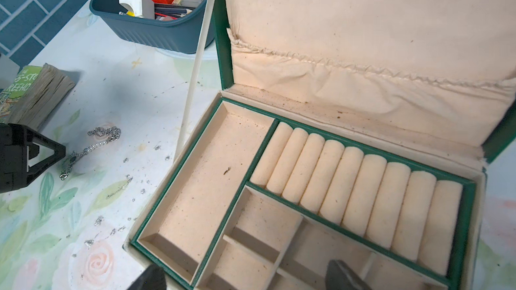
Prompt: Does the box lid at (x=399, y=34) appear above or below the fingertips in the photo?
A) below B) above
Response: B

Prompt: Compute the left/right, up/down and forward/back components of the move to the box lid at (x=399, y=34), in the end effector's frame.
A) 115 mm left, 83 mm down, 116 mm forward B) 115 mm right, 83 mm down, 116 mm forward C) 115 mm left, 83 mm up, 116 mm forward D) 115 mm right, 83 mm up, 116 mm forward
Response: D

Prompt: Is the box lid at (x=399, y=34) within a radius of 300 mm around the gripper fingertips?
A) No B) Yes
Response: B

